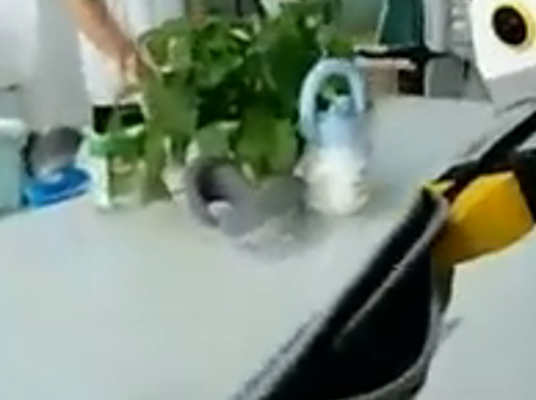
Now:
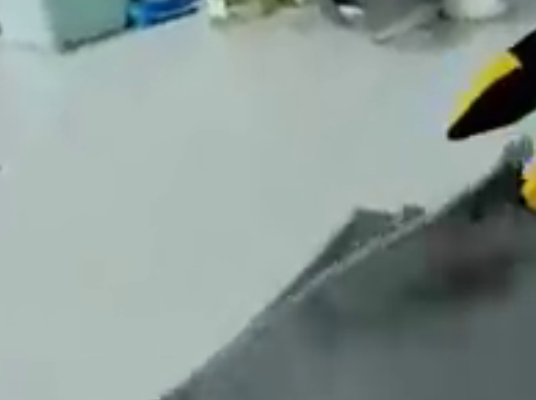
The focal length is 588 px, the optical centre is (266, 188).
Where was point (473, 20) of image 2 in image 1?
[335, 215]
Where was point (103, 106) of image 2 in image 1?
out of view
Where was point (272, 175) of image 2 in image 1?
[131, 390]
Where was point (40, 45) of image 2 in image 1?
out of view
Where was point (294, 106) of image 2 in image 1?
[157, 316]
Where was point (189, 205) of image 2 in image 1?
out of view
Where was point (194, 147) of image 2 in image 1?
[70, 356]
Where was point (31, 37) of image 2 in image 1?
out of view
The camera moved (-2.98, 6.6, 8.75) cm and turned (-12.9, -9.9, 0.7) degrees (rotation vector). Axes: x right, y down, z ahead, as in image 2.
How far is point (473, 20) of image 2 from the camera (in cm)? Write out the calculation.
Same point in image 1: (335, 215)
Lens distortion: too large to triangulate
Depth by eye: about 67.3 cm
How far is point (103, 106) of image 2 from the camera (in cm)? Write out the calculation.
Same point in image 1: out of view, so can't triangulate
Depth by eye: about 54.4 cm
